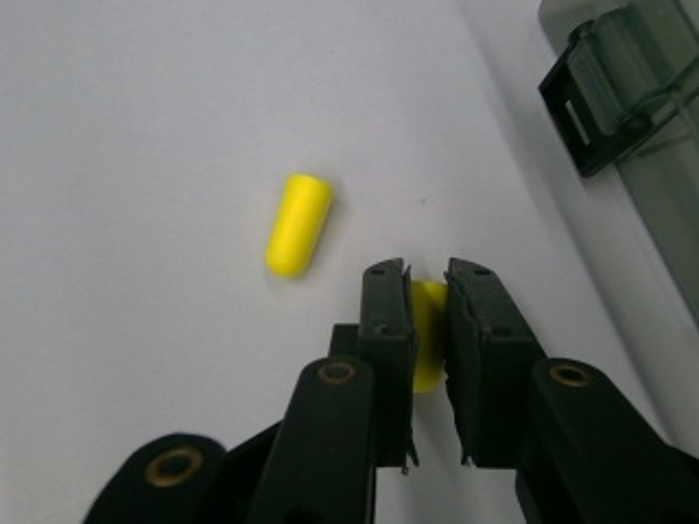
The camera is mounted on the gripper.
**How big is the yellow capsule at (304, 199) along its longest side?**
I'd say 25mm.

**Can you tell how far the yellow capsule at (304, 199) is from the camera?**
Its depth is about 113mm.

